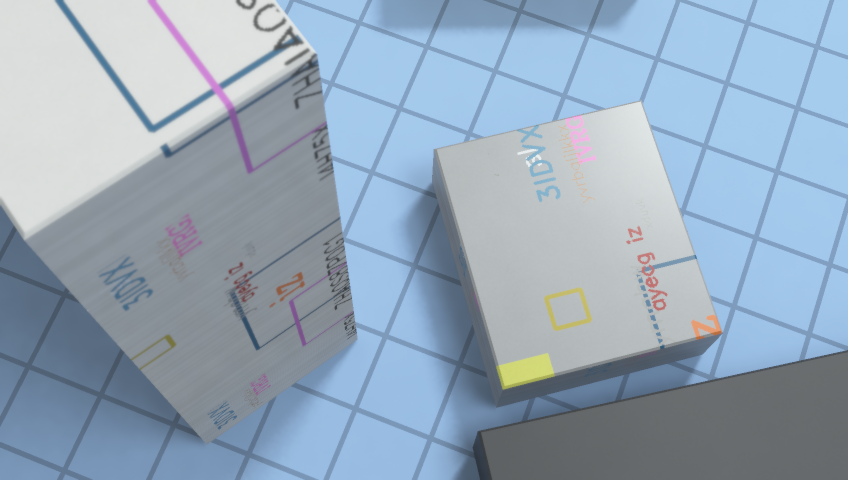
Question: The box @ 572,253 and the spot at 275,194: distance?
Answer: 0.157 m

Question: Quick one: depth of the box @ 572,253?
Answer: 0.402 m

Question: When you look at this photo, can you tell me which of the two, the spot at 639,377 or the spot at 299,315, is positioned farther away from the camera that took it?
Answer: the spot at 639,377

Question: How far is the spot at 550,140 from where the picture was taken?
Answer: 0.414 m

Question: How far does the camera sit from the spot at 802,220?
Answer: 0.439 m

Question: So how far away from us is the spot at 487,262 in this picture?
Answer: 0.400 m

